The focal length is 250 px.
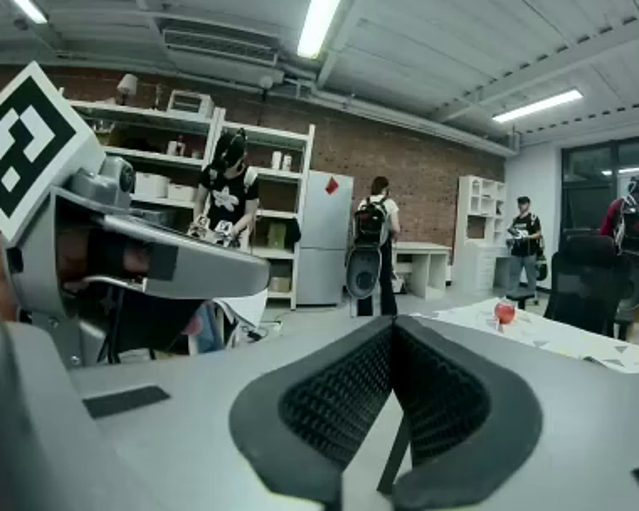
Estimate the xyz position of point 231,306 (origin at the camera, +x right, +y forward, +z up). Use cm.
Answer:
(-39.8, 120.7, -23.5)

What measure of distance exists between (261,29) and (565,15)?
2864 millimetres

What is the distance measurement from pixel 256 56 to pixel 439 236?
3.688 meters

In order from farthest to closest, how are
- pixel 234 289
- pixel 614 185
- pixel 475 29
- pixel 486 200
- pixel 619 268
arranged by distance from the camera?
1. pixel 486 200
2. pixel 614 185
3. pixel 475 29
4. pixel 619 268
5. pixel 234 289

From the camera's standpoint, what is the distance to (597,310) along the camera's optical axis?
36.16 inches

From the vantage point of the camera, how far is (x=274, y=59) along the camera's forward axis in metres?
2.284

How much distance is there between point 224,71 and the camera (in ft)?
8.393

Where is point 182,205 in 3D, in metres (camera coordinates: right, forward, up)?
(-1.346, 2.457, 0.423)

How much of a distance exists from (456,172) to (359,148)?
184.6cm

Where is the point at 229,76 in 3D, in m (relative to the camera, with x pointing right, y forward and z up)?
(-1.226, 2.670, 2.062)

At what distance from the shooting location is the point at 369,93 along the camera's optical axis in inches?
126.18

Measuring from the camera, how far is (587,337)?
0.557m

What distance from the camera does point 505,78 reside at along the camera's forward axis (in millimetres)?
1915

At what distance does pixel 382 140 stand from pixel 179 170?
9.251 feet

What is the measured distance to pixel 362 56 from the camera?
2.300m

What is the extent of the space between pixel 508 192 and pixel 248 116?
4.703 m

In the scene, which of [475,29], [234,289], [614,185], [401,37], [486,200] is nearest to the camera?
[234,289]

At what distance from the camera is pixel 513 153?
3.497 metres

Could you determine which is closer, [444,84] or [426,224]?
[444,84]

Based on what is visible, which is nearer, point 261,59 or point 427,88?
point 261,59

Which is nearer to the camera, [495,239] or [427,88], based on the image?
[427,88]

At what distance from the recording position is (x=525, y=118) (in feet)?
8.969

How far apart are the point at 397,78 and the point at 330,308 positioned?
2.991 m
